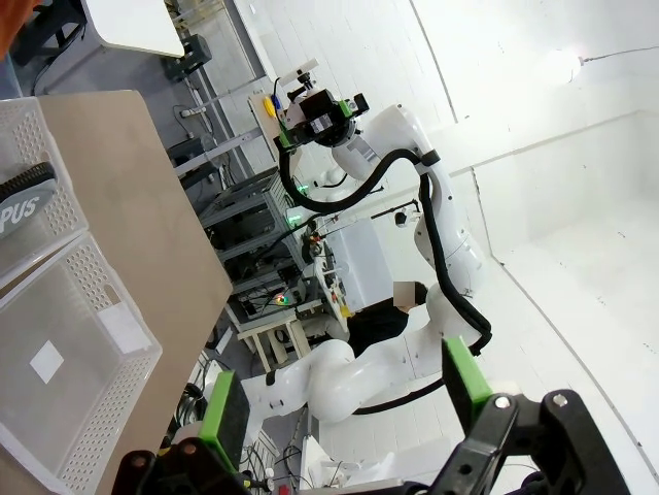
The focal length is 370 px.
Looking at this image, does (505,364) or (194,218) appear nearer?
(194,218)

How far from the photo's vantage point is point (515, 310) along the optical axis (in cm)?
332.5

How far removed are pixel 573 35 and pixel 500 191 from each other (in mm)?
2085

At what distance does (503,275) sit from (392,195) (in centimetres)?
153.2

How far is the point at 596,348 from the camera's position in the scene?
2.433 m

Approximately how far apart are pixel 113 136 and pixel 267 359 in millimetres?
2568

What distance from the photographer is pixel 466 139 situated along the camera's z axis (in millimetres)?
3718

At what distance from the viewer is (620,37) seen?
290.6 cm

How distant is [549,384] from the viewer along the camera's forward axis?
2.425 metres

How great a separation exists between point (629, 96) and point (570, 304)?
2770 millimetres

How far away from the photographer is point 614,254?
3172 millimetres

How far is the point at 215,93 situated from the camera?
366.8 cm

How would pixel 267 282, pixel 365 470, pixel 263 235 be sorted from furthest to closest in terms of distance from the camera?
pixel 267 282
pixel 263 235
pixel 365 470

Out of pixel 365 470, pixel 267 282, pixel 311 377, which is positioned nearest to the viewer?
pixel 311 377

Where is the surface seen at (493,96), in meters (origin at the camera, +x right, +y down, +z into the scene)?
(1.721, -1.664, 3.482)

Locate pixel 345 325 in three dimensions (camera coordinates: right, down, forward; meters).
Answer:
(0.096, 0.493, 2.539)

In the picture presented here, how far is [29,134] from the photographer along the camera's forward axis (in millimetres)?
382

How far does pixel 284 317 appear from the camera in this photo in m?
2.724

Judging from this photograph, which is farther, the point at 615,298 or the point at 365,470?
the point at 615,298

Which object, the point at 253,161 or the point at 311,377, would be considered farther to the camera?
the point at 253,161

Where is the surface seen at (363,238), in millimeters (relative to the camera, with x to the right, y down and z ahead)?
(214, -97, 2461)

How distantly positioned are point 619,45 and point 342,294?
433.0 cm

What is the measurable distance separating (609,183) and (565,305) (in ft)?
6.578
